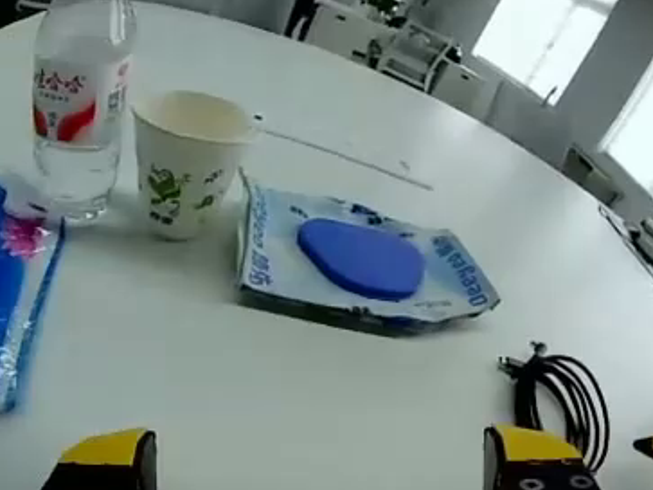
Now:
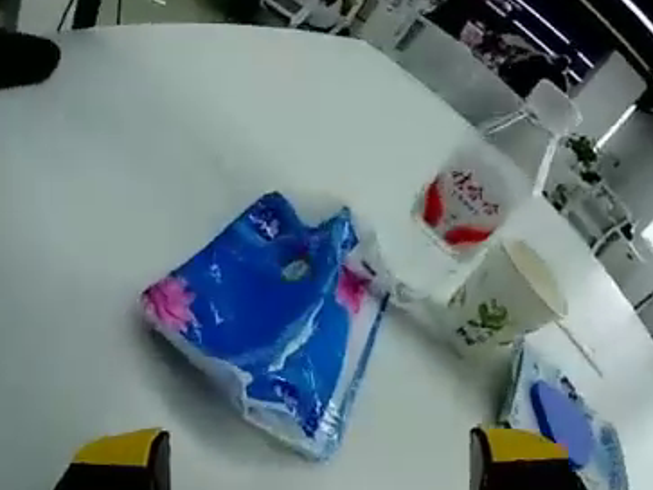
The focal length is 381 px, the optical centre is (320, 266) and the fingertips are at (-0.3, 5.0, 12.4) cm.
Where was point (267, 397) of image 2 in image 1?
out of view
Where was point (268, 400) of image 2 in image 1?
out of view
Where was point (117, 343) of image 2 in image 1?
out of view
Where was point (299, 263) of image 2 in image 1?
out of view
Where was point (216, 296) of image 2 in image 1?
out of view
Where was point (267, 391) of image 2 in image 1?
out of view
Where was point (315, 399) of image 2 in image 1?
out of view
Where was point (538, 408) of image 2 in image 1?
[312, 252]
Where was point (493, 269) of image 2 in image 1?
[137, 138]
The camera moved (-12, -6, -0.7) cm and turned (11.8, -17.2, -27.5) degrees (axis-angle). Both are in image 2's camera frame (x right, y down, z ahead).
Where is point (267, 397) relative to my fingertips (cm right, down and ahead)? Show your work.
Match in image 1: out of view, so can't triangulate
Depth: about 15.2 cm
Right of the camera: about -2.2 cm
Down from the camera: about 5.5 cm
From the fingertips = (right, down, depth) - fingertips = (-2.2, 5.5, 15.2) - (-0.3, 5.0, 12.4) = (-1.9, 0.5, 2.8) cm
If I closed now, would that point be between the fingertips? no
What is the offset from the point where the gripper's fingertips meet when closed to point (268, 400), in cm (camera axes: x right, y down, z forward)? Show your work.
Match in image 1: out of view, so can't triangulate
Depth: about 15.2 cm
Right of the camera: about -2.2 cm
Down from the camera: about 5.6 cm
From the fingertips = (right, down, depth) - fingertips = (-2.2, 5.6, 15.2) - (-0.3, 5.0, 12.4) = (-1.9, 0.6, 2.8) cm
If I closed now, would that point be between the fingertips? no
